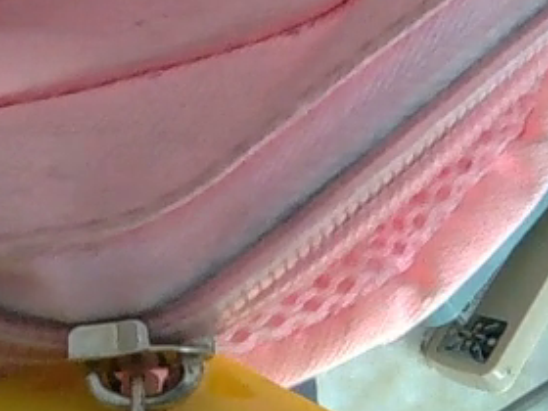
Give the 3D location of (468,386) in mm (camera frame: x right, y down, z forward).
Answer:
(80, 75, 353)

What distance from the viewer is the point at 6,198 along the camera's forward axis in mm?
71

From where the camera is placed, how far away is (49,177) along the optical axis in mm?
72

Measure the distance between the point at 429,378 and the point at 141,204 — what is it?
0.317 metres

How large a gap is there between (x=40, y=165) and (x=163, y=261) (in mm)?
15

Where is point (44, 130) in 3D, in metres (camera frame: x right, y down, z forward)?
(-0.022, -0.007, 0.073)

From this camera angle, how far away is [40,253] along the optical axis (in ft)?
0.233

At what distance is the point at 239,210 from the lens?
0.258ft

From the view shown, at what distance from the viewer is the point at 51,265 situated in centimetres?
7.2

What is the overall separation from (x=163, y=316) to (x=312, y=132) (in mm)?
24

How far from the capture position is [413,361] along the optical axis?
14.40 inches

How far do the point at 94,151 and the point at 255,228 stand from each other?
0.018 metres

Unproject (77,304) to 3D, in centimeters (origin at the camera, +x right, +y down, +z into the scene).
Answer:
(-1.9, 0.9, 7.3)

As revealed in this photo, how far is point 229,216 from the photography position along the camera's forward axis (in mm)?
78

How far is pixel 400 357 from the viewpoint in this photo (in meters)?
0.361

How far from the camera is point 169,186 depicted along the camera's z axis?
0.075 metres
